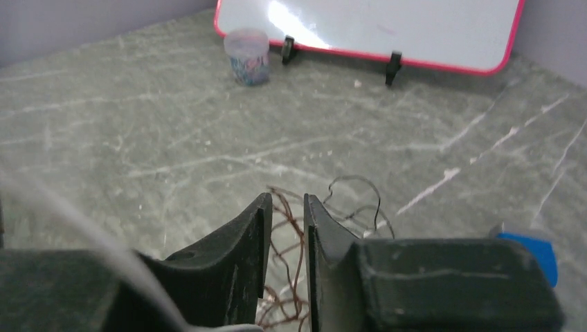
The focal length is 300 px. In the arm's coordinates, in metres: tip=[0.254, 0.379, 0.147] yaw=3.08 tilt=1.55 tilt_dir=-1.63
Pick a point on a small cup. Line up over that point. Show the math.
Small cup: pixel (247, 55)
Spot straight below the gripper: (289, 288)
Error right in the picture: about -0.061 m
Error up in the picture: about 0.272 m
Picture right, in the arm's axes = (cos(yaw), sin(yaw)) = (cos(3.08), sin(3.08)) = (-0.998, 0.062)
Picture up, in the arm's axes = (-sin(yaw), cos(yaw)) = (-0.062, -0.998)
Move = error right * picture right + error up * picture up = -0.061 * (-0.998, 0.062) + 0.272 * (-0.062, -0.998) = (0.044, -0.275) m
New position = tip + move = (0.254, 0.379) + (0.044, -0.275) = (0.298, 0.104) m
Length of the move = sqrt(0.044^2 + (-0.275)^2) = 0.278 m
Lined up to begin with (within 0.02 m)? 0.278 >= 0.02, so no
